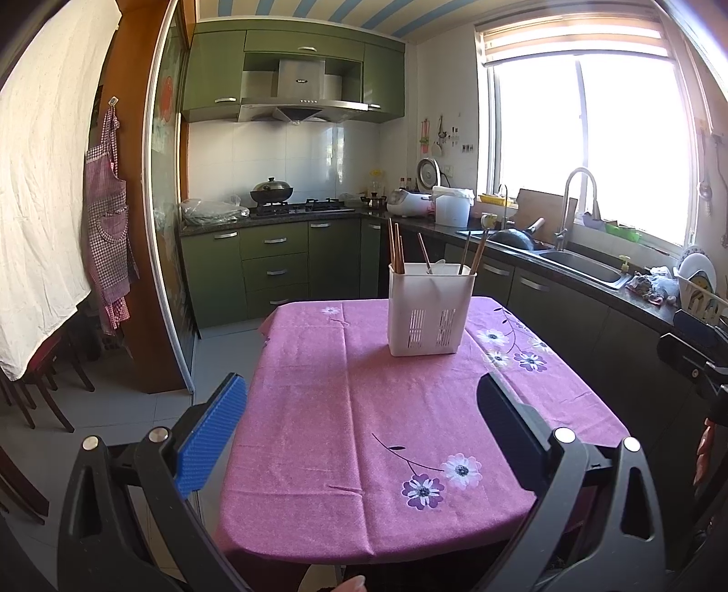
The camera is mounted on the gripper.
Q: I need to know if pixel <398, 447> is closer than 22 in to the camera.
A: Yes
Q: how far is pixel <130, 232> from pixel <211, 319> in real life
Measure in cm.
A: Approx. 99.3 cm
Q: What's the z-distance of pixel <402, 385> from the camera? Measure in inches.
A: Approx. 16.9 in
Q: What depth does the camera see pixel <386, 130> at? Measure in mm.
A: Approx. 2279 mm
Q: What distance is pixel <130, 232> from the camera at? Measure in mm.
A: Approx. 913 mm
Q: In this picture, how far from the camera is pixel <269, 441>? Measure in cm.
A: Approx. 31.6 cm
